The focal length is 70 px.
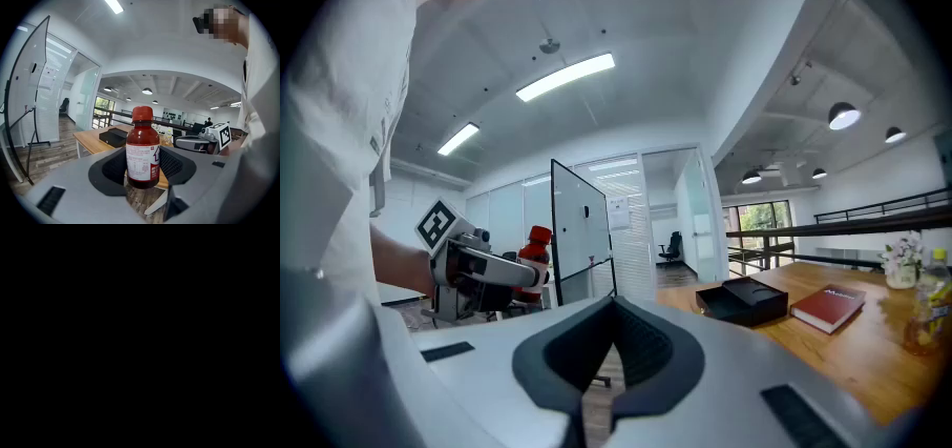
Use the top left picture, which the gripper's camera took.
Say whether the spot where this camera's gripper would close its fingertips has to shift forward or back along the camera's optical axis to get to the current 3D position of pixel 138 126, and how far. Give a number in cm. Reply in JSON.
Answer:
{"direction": "back", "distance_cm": 2.8}

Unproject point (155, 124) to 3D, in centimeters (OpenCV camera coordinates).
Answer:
(25.7, 20.5, 111.9)

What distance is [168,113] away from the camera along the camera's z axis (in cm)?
684.9

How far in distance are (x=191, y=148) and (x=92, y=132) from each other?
85.4cm

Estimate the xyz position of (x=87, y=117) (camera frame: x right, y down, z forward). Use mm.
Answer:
(-1656, 149, 1742)

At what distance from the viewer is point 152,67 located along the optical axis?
4.541 ft

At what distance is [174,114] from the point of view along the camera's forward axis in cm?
663.4

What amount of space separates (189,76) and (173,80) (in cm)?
307.6

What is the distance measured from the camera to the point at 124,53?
1.792m

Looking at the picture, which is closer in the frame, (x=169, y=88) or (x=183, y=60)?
(x=183, y=60)

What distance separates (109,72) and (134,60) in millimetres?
921

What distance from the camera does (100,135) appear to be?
548mm

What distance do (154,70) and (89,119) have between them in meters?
2.340

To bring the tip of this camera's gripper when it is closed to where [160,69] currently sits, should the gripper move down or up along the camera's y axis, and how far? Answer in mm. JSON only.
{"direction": "up", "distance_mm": 1045}

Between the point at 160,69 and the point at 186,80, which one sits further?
the point at 186,80

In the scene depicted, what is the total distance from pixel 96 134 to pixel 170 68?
1.802 metres

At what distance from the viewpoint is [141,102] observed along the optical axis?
6.980m

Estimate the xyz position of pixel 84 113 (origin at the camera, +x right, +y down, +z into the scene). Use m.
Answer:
(-1.859, 0.027, 1.808)

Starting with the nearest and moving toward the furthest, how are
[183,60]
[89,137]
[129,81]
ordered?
1. [89,137]
2. [183,60]
3. [129,81]

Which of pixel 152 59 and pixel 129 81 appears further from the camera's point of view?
pixel 129 81

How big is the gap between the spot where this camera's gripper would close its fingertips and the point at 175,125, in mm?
1338

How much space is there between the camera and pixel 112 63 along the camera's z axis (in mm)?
1909

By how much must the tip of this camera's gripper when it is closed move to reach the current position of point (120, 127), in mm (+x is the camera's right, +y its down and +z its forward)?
(-332, 196, 961)

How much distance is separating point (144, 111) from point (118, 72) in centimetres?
220.2

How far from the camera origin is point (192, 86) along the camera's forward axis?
364.3 cm

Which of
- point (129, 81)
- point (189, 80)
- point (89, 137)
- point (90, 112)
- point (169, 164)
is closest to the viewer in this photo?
point (169, 164)

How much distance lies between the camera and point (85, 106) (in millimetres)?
1816
